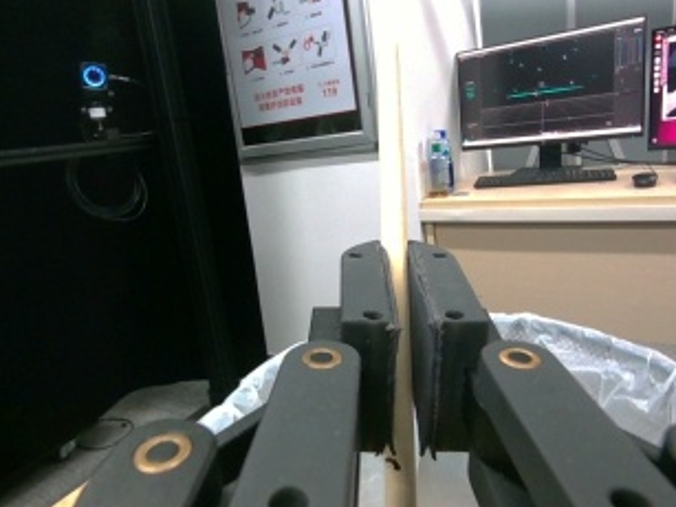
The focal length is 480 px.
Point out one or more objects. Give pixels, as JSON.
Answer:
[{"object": "thin wooden stick", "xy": [395, 208]}]

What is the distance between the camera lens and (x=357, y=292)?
8.6 cm

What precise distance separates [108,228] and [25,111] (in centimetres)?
41.3

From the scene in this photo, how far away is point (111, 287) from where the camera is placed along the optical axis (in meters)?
1.60

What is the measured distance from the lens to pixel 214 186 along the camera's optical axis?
1.72 metres

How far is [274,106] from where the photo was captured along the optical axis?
5.649 ft

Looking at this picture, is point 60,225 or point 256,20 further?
point 256,20

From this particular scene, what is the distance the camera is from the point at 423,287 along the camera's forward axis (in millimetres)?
87

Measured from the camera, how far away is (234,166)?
1725 millimetres

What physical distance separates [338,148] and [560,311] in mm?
880

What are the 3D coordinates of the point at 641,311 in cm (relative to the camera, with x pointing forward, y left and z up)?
(126.8, -82.6, -15.9)

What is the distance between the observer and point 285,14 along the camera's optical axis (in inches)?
62.62

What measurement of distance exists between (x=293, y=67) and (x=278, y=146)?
27.9 centimetres

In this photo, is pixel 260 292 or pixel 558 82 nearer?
pixel 558 82

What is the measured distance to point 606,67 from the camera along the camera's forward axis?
1.48m

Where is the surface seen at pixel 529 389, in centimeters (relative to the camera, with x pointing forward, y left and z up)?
(6.2, -2.5, -1.8)

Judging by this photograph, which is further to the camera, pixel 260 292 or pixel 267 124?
pixel 260 292

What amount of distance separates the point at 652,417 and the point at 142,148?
164.3 cm
